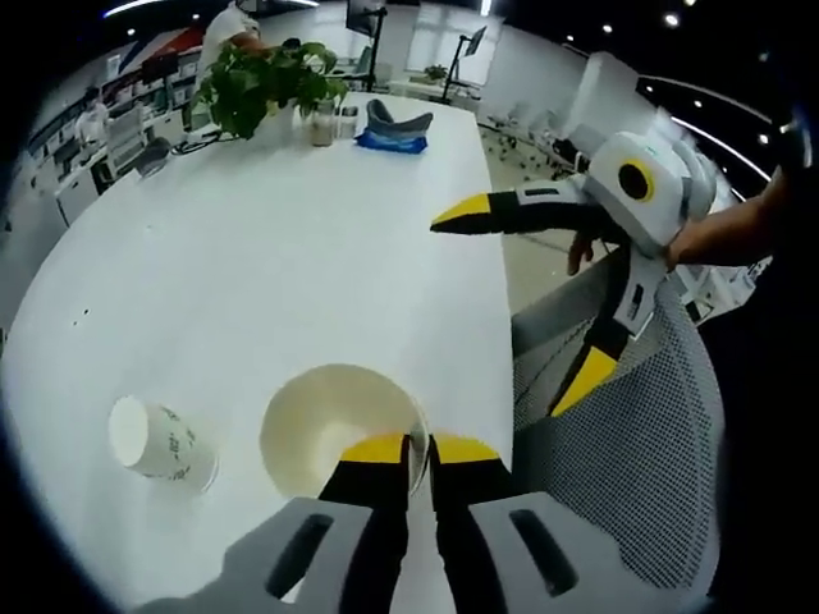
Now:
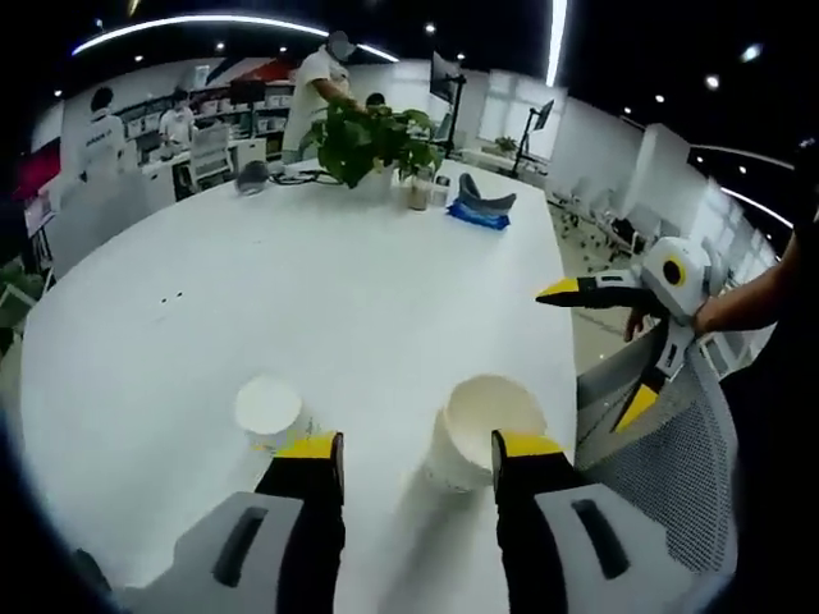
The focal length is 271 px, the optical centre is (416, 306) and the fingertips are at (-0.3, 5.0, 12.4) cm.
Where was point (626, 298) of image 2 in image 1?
[565, 218]
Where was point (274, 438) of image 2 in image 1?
[140, 466]
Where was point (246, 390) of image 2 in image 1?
[114, 416]
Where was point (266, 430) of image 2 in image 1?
[131, 460]
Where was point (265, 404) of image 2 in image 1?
[127, 430]
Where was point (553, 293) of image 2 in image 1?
[454, 217]
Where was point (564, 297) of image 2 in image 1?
[472, 222]
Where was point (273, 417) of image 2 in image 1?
[134, 445]
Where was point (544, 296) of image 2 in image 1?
[443, 222]
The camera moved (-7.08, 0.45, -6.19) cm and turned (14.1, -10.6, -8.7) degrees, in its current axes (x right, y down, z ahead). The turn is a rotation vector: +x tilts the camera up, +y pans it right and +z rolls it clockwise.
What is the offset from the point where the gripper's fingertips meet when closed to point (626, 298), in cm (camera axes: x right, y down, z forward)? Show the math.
In image 1: (565, 218)
Lens distortion: too large to triangulate
Depth ≈ 22.4 cm
Right of the camera ≈ 22.4 cm
Down from the camera ≈ -0.8 cm
From the fingertips = (right, down, depth) − fingertips = (22.4, -0.8, 22.4) − (-0.3, 5.0, 12.4) = (22.7, -5.8, 10.0) cm
Between the fingers? no
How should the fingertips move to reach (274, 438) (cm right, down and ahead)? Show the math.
In image 1: (140, 466)
Lens distortion: too large to triangulate
Depth ≈ 14.5 cm
Right of the camera ≈ -9.3 cm
Down from the camera ≈ 8.7 cm
From the fingertips = (right, down, depth) − fingertips = (-9.3, 8.7, 14.5) − (-0.3, 5.0, 12.4) = (-9.0, 3.7, 2.1) cm
Between the fingers? no
